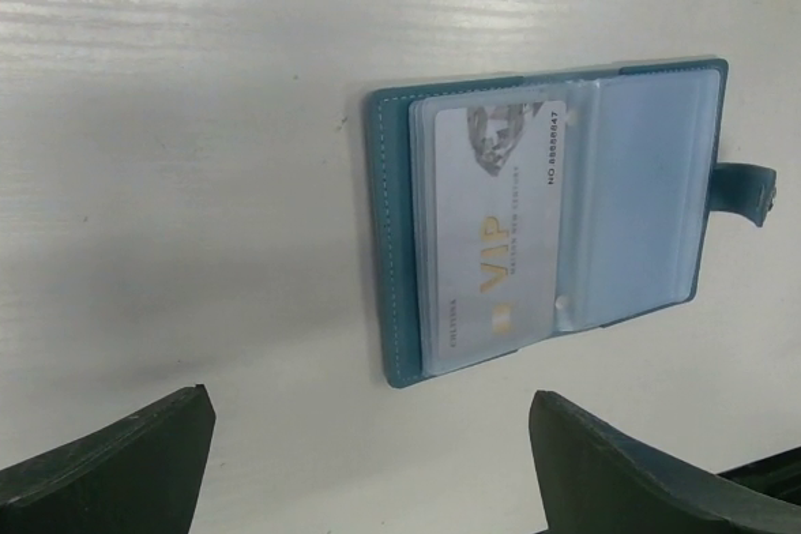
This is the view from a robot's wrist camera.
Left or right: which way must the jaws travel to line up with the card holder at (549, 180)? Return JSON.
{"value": "right"}

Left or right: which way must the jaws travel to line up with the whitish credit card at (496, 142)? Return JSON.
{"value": "right"}

